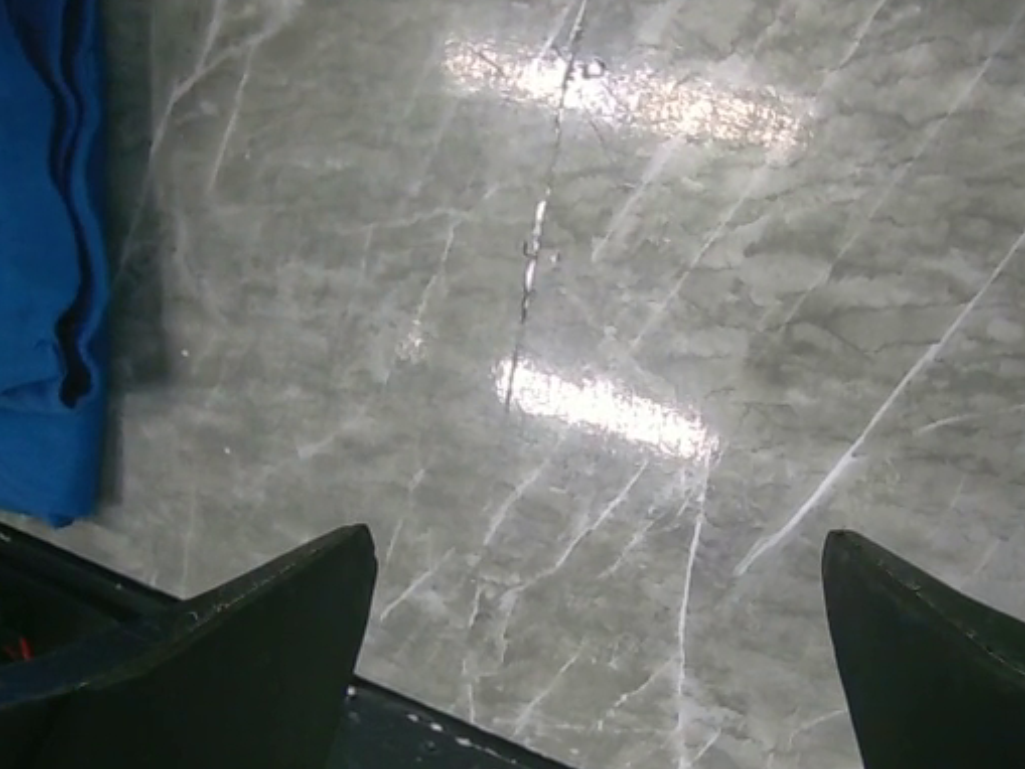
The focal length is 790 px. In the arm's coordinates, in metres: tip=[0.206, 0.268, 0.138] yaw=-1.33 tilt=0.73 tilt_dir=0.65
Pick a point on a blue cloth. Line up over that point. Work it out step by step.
Blue cloth: at (35, 270)
Going straight down, the gripper lands at: (737, 426)
Offset right in the image ≈ -0.275 m
Offset up in the image ≈ 0.052 m
Image right, in the arm's axes = (cos(yaw), sin(yaw)) = (cos(-1.33), sin(-1.33)) = (0.238, -0.971)
Image up, in the arm's axes = (-sin(yaw), cos(yaw)) = (0.971, 0.238)
Move = offset right * image right + offset up * image up = -0.275 * (0.238, -0.971) + 0.052 * (0.971, 0.238) = (-0.015, 0.279) m
Goal = tip + move = (0.206, 0.268) + (-0.015, 0.279) = (0.191, 0.547) m
Length of the move = sqrt((-0.015)^2 + 0.279^2) = 0.279 m
Lined up before the move (within 0.02 m)? 0.279 >= 0.02, so no
